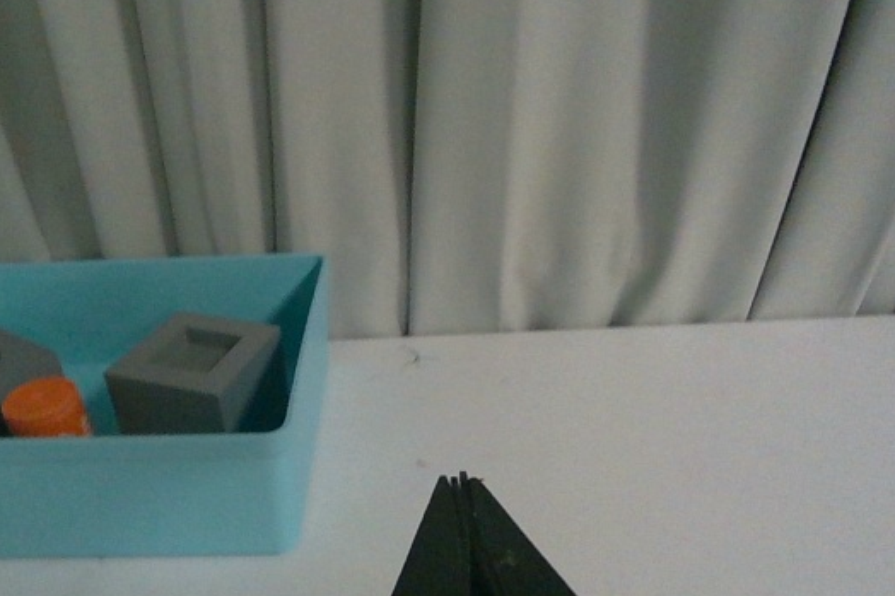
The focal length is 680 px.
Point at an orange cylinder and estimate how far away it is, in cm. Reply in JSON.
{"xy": [43, 407], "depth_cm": 42.9}
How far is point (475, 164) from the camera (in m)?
0.539
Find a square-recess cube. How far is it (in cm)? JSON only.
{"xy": [192, 381], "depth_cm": 44.6}
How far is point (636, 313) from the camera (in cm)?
64.9
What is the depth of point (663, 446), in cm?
50.6
